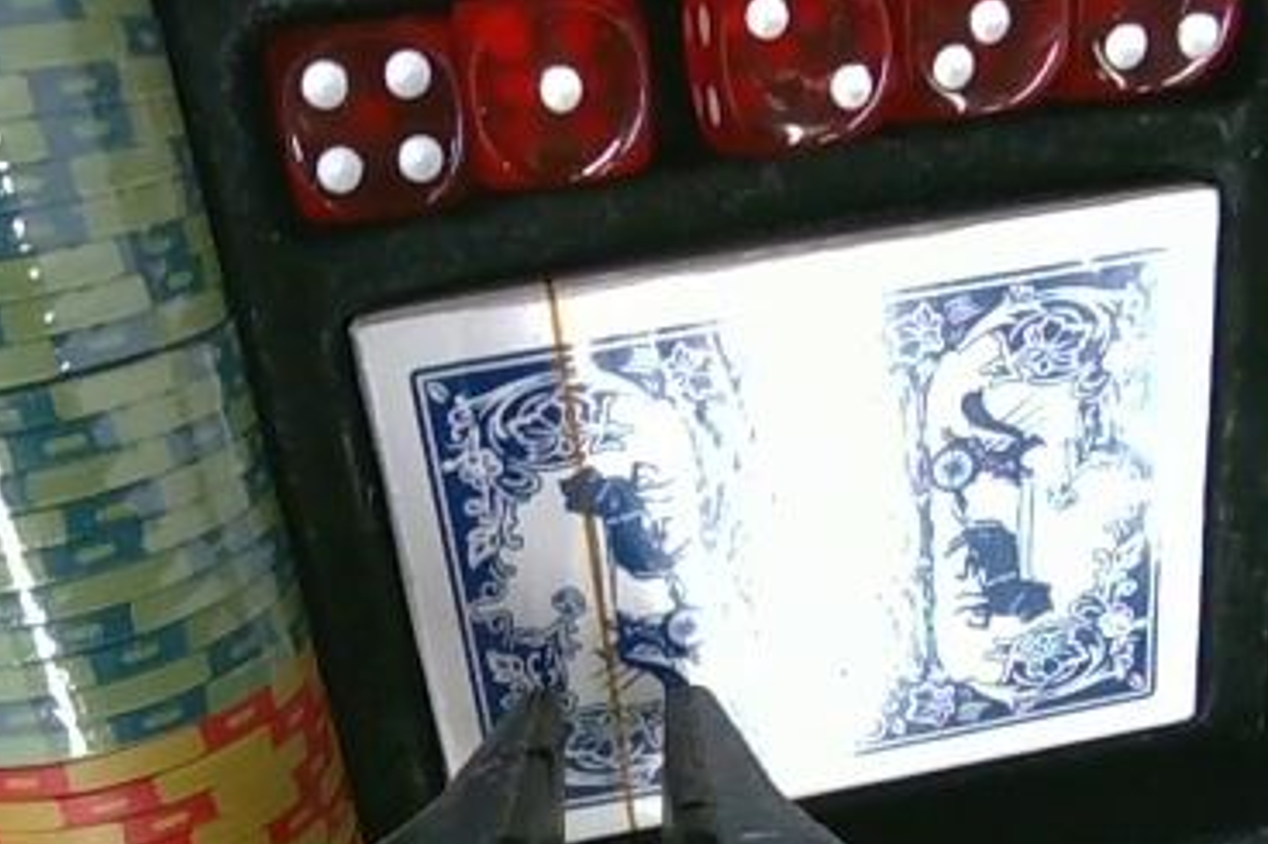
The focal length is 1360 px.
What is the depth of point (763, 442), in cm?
14.0
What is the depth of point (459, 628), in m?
0.14
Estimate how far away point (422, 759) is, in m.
0.15
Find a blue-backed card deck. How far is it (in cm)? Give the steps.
Position in the image: (870, 487)
Opposite edges: (408, 589), (1207, 440)
Span in pixels = sqrt((1207 - 408)^2 + (589 - 440)^2) = 813 px
Physical span: about 8.9 cm
Depth = focal length * physical span / span in pixels = 1360 * 8.9 / 813 = 14.9 cm
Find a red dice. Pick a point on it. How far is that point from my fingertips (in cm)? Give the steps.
Where the fingertips would meet: pixel (608, 730), depth: about 14.9 cm
Red dice: pixel (787, 32), depth: about 12.7 cm
Ahead = object depth - fingertip depth = 12.7 - 14.9 = -2.2 cm
Right of the fingertips: about 1.7 cm
Down from the fingertips: about -6.9 cm
Distance = sqrt(ahead^2 + right^2 + down^2) = sqrt((-2.2)^2 + 1.7^2 + (-6.9)^2) = 7.4 cm
